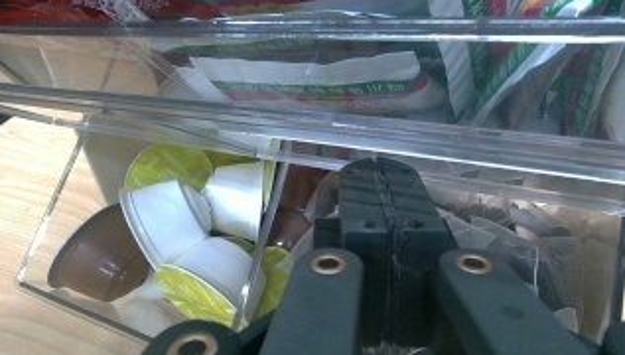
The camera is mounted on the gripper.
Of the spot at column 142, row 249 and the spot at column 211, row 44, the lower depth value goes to the spot at column 211, row 44.
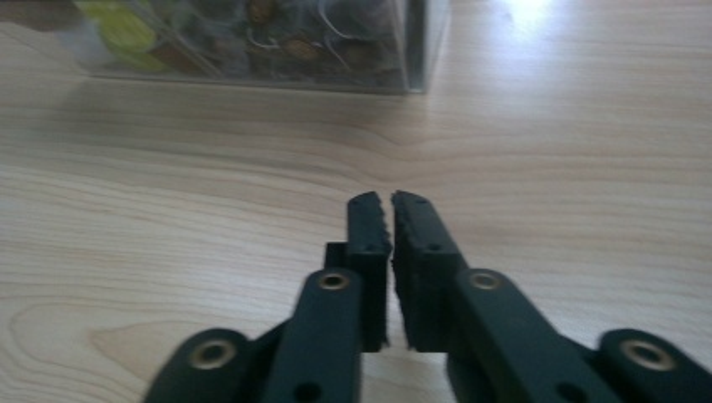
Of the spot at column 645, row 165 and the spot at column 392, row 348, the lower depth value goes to the spot at column 392, row 348.
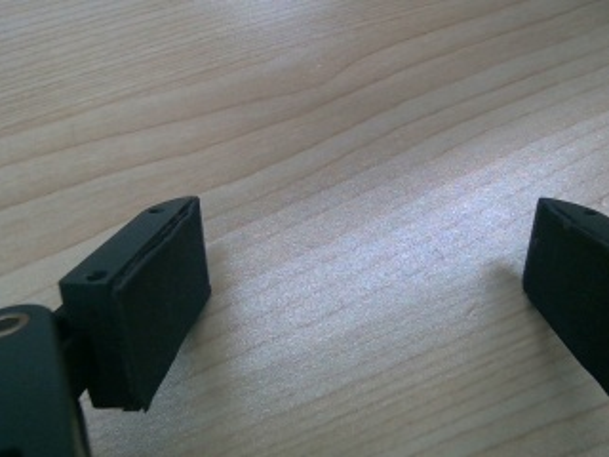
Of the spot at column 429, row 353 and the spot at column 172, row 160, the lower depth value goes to the spot at column 429, row 353.
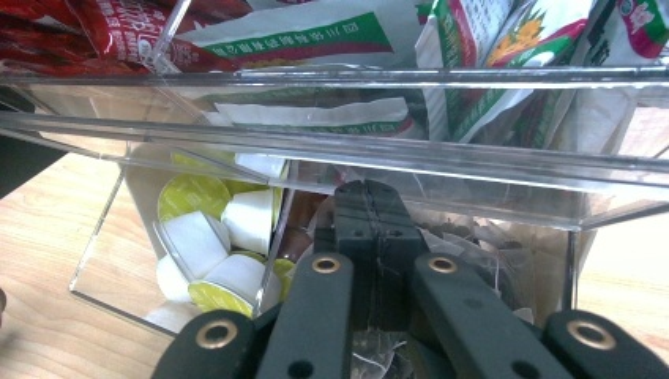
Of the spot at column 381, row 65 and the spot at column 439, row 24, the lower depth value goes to the spot at column 439, row 24.
